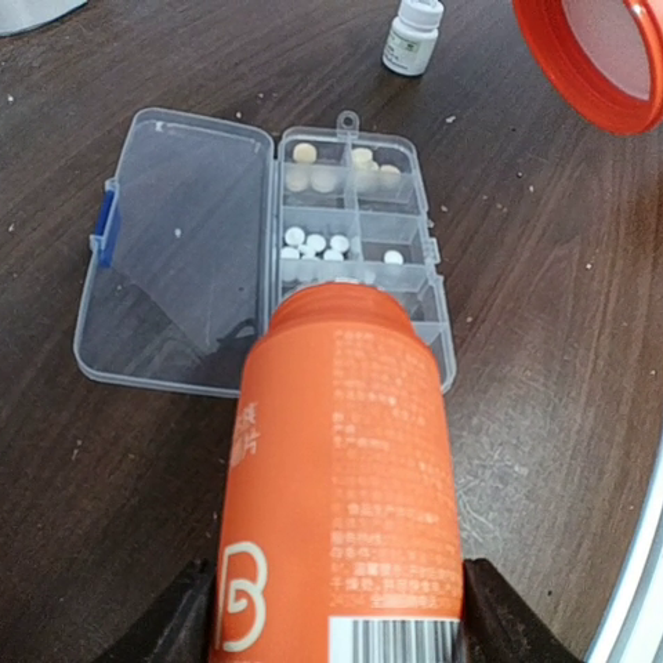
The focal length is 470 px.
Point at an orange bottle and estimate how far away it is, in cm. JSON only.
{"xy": [341, 562], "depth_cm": 7.0}
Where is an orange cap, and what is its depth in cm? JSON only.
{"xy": [618, 58], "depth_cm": 8.7}
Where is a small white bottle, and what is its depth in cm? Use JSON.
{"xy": [412, 37], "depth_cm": 23.7}
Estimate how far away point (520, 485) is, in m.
0.170
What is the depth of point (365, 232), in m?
0.192
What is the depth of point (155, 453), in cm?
15.3
